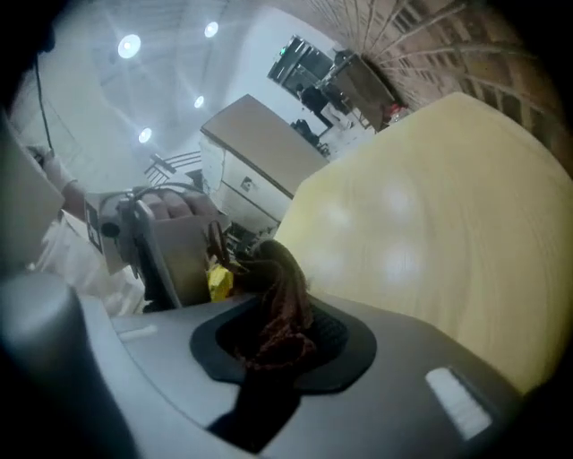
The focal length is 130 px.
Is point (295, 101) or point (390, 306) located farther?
point (295, 101)

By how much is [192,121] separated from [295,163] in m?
5.226

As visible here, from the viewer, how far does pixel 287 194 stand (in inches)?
67.15

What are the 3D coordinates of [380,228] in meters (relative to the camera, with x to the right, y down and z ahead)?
(0.129, 0.005, 0.167)

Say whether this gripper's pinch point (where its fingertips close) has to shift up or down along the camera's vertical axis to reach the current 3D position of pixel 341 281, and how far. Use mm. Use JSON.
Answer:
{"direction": "down", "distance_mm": 26}

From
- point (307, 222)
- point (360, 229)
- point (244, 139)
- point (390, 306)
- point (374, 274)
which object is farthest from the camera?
point (244, 139)

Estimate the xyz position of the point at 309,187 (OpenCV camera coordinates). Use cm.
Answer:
(7.9, -13.2, 47.3)

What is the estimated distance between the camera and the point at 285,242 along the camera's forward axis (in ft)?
1.232

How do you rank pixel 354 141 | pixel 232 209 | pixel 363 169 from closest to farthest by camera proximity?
pixel 363 169 < pixel 354 141 < pixel 232 209

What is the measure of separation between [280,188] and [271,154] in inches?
17.39

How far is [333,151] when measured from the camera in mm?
2800

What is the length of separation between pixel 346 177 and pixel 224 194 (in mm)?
2678

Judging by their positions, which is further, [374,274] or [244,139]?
[244,139]

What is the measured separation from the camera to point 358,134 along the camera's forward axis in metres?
2.254

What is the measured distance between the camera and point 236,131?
137.7 centimetres

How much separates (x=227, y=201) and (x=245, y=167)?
1481 mm

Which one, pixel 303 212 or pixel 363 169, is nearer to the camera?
pixel 363 169

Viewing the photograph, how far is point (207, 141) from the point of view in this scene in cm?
133.3

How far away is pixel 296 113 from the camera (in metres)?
3.732

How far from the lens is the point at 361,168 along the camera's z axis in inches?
10.96

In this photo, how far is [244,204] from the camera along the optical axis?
2.518m

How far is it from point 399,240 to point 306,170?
5.879 ft

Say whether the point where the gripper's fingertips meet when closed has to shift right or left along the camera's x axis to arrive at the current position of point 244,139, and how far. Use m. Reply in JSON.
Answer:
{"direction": "left", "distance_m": 0.500}

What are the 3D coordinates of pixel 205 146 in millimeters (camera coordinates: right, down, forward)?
(-1049, -1000, 1437)

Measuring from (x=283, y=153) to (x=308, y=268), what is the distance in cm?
170.5

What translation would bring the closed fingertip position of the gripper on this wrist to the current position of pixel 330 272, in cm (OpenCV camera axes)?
(7.3, 2.0, 8.9)

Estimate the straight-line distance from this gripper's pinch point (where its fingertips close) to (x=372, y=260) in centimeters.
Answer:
12.3
